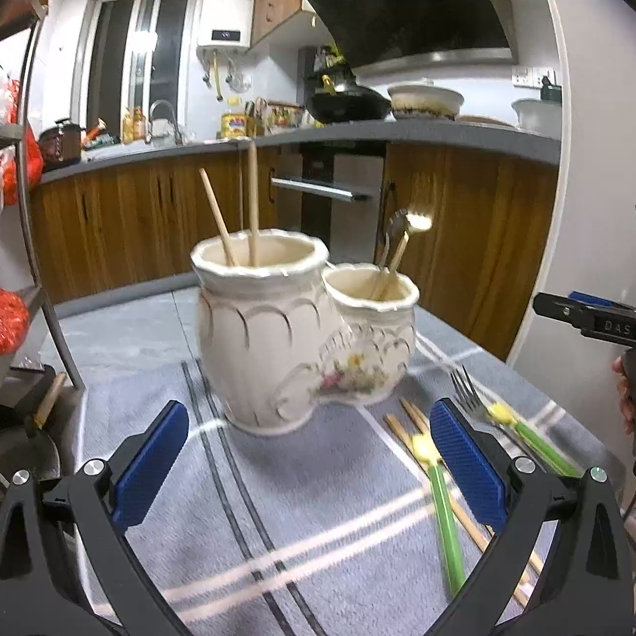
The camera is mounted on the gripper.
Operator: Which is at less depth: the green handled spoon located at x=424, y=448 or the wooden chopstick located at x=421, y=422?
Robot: The green handled spoon
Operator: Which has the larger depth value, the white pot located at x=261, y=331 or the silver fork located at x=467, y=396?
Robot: The silver fork
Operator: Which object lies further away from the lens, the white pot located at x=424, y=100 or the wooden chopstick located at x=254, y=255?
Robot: The white pot
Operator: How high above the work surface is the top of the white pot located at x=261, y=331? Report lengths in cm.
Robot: 13.0 cm
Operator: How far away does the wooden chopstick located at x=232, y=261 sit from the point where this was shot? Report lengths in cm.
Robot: 20.4 cm
